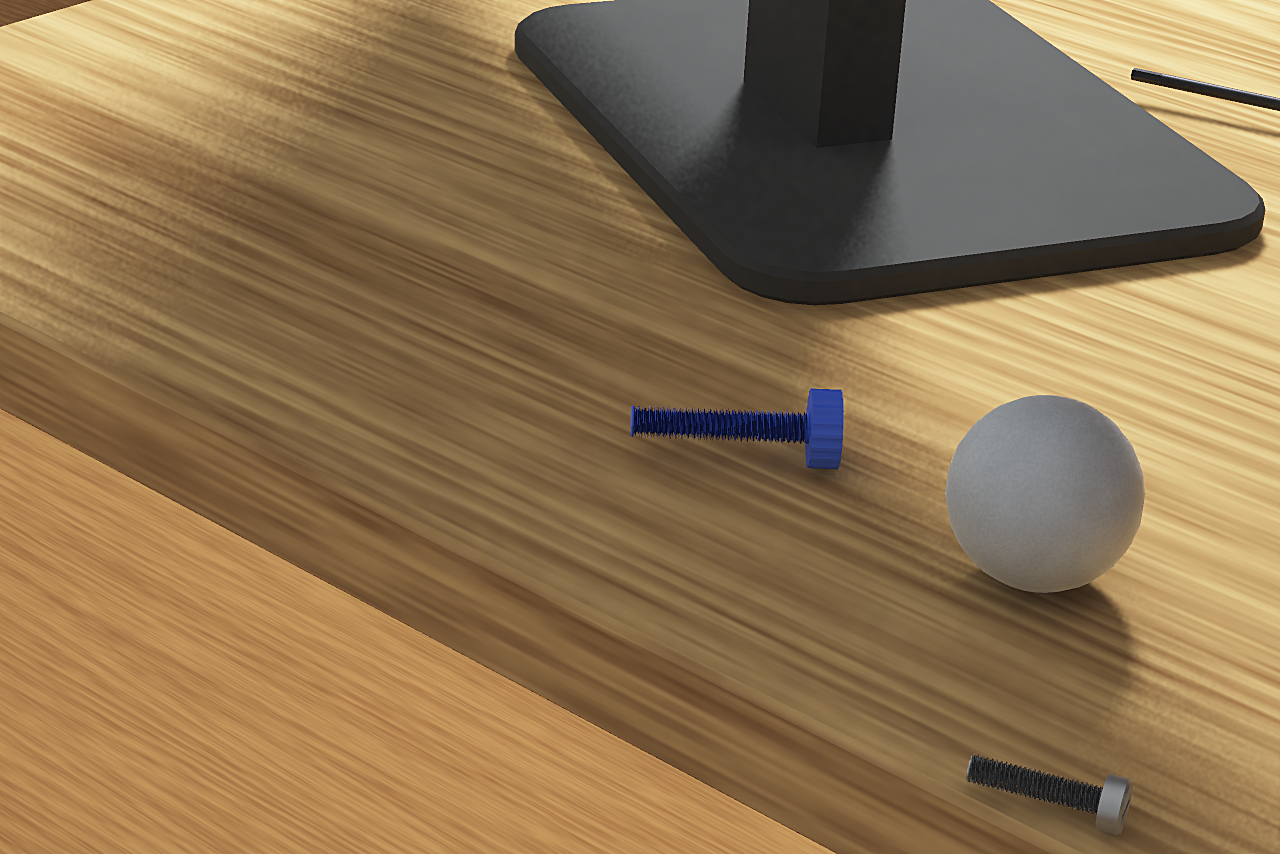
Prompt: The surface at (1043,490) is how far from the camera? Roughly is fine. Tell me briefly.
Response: Estimated at 59 centimeters.

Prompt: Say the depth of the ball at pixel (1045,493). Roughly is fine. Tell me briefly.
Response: It's about 59 centimeters away.

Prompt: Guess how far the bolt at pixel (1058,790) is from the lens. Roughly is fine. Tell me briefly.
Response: 54 centimeters or so.

